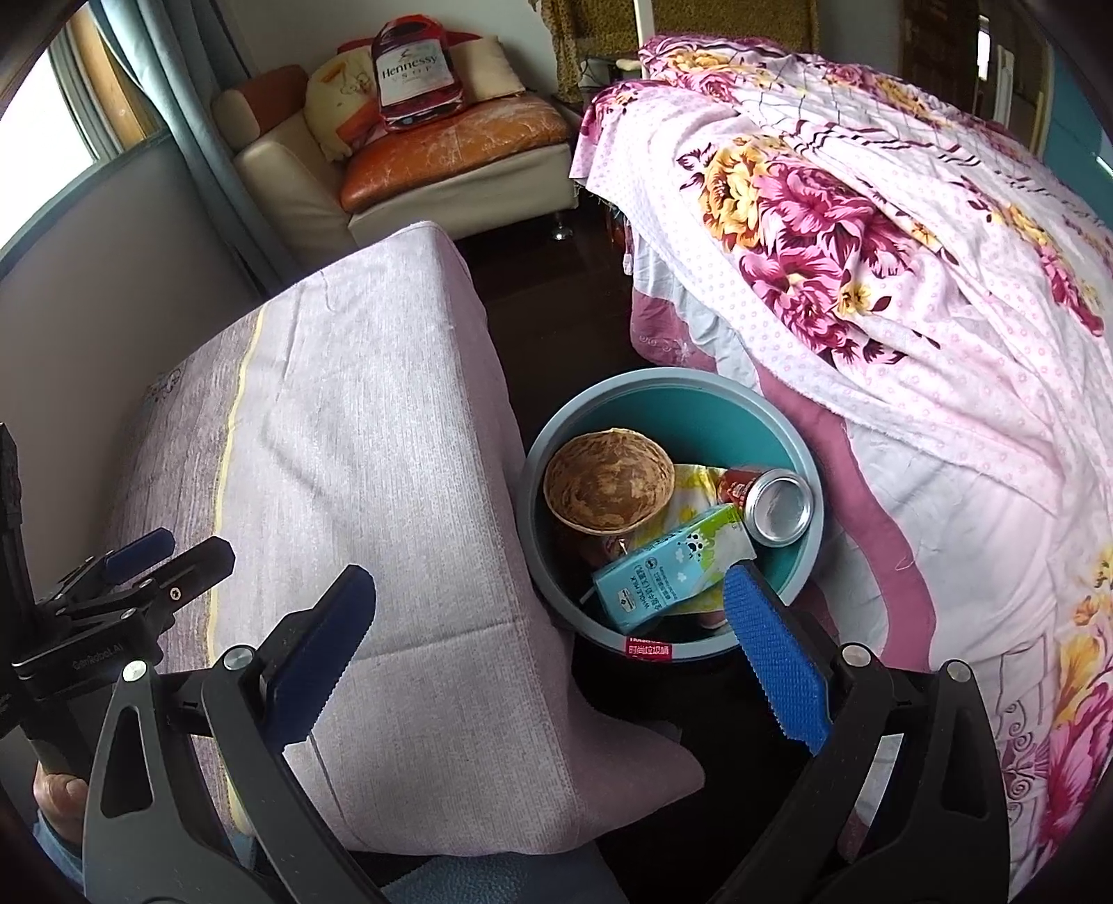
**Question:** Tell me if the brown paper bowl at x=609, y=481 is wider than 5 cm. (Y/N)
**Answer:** Y.

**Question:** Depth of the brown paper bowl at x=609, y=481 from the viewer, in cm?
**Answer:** 36.5 cm.

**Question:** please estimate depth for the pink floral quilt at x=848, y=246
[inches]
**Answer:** 9.4 in.

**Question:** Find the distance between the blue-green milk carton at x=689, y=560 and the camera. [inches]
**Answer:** 11.6 in.

